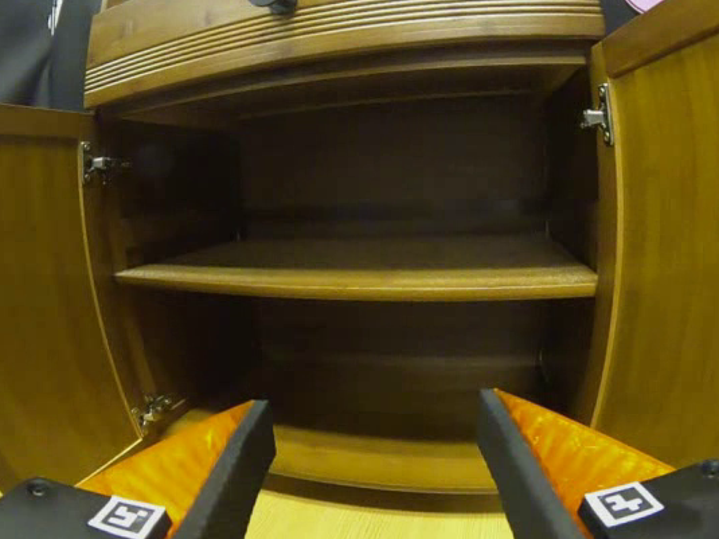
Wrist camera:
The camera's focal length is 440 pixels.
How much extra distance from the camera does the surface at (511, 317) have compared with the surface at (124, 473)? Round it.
Approximately 70cm
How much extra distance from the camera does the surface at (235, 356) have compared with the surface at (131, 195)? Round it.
Approximately 28cm
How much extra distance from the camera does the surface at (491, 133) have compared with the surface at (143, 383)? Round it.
Approximately 15cm
